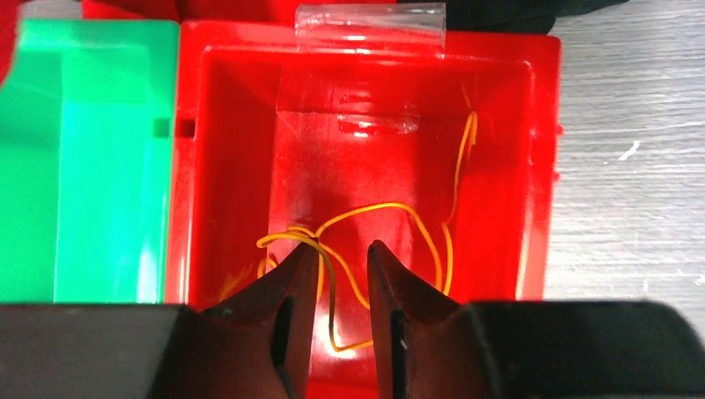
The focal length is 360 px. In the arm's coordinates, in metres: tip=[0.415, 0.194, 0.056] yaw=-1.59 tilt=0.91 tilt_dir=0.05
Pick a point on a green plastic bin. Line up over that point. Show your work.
Green plastic bin: at (86, 91)
Where the gripper would land: (348, 241)
Error right in the picture ≈ -0.125 m
Error up in the picture ≈ 0.075 m
Picture right, in the arm's axes = (cos(yaw), sin(yaw)) = (cos(-1.59), sin(-1.59)) = (-0.019, -1.000)
Picture up, in the arm's axes = (-sin(yaw), cos(yaw)) = (1.000, -0.019)
Move = error right × picture right + error up × picture up = -0.125 × (-0.019, -1.000) + 0.075 × (1.000, -0.019) = (0.077, 0.124) m
New position = tip + move = (0.415, 0.194) + (0.077, 0.124) = (0.492, 0.318) m
Distance to move = √(0.077² + 0.124²) = 0.146 m
Lined up already (within 0.02 m)? 0.146 ≥ 0.02, so no
